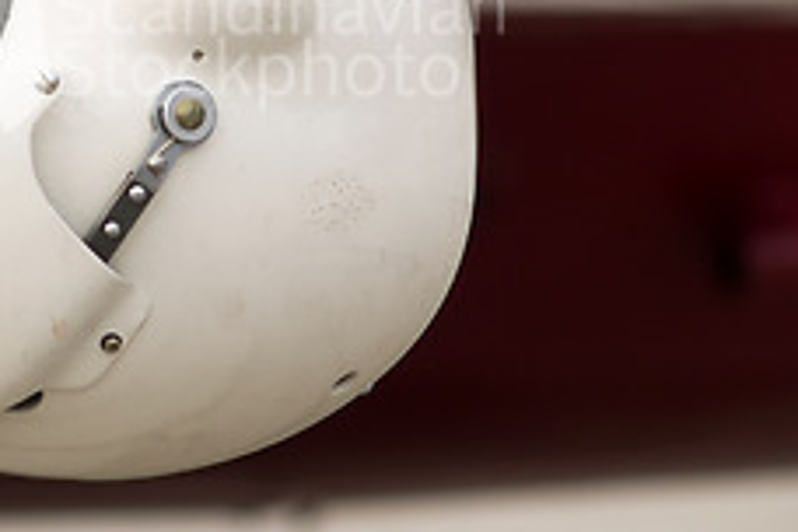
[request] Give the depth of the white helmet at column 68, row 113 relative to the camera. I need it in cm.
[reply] It's 157.5 centimeters away.
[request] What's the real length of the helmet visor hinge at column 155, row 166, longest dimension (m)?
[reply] About 0.074 meters.
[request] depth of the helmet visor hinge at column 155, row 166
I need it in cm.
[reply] That's 157.7 centimeters.
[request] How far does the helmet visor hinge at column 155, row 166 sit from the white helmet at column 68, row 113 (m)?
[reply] roughly 0.038 meters
